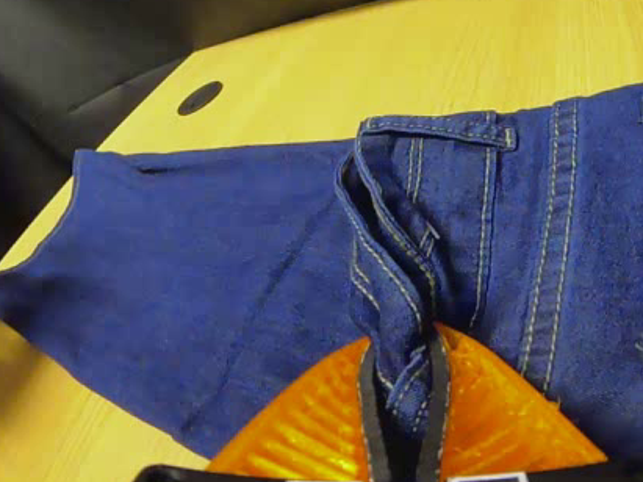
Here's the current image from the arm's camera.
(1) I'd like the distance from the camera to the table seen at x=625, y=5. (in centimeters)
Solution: The depth of the table seen at x=625, y=5 is 23.9cm.
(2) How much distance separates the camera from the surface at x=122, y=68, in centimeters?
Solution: Measured from the camera, the surface at x=122, y=68 is 55.7cm away.
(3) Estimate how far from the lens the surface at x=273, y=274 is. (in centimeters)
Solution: In camera coordinates, the surface at x=273, y=274 has a depth of 21.6cm.
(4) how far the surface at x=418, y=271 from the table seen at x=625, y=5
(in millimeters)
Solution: The vector from the surface at x=418, y=271 to the table seen at x=625, y=5 has a length of 248mm.
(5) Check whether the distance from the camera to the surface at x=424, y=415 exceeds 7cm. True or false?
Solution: true
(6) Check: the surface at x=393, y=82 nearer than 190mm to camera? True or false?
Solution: false
